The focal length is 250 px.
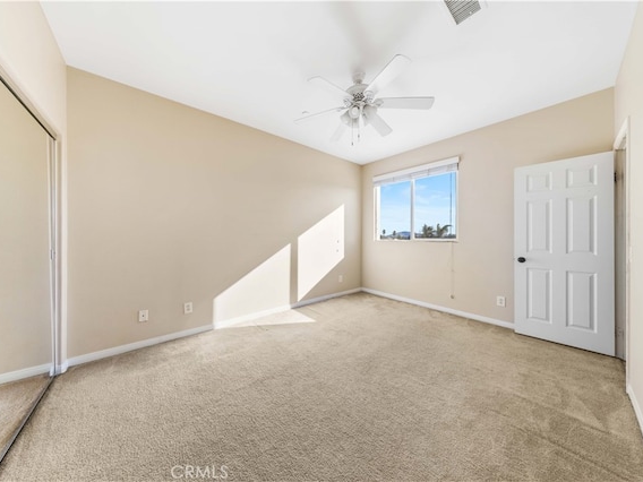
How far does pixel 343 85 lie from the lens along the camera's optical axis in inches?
98.0

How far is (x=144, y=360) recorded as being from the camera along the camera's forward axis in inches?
90.6

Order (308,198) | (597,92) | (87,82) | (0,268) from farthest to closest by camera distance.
(308,198) > (597,92) > (87,82) > (0,268)

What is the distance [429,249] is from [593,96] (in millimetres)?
2390

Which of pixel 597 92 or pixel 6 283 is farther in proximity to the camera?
pixel 597 92

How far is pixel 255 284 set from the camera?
138 inches

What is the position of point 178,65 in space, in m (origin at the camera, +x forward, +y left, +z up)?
(2.16, 1.27, 1.55)

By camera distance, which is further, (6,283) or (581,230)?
(581,230)

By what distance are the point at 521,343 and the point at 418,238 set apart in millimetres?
1978

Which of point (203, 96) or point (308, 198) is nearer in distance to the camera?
point (203, 96)

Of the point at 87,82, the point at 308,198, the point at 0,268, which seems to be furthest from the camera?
the point at 308,198

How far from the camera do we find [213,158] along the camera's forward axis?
3.05m

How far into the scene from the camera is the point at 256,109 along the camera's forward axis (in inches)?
115

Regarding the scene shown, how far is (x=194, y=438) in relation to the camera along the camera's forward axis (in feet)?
4.76

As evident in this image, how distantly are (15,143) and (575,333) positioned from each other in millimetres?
4919

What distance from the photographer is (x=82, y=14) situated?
1.65m

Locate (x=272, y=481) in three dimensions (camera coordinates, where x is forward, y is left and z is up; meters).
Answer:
(1.22, 0.24, -1.17)

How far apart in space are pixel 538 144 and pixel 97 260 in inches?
193

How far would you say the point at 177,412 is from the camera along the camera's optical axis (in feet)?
5.42

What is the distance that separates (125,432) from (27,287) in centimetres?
117

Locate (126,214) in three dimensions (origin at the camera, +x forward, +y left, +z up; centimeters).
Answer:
(245, 197, 27)

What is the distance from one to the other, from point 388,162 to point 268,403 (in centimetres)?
420

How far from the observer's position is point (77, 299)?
2.20 meters
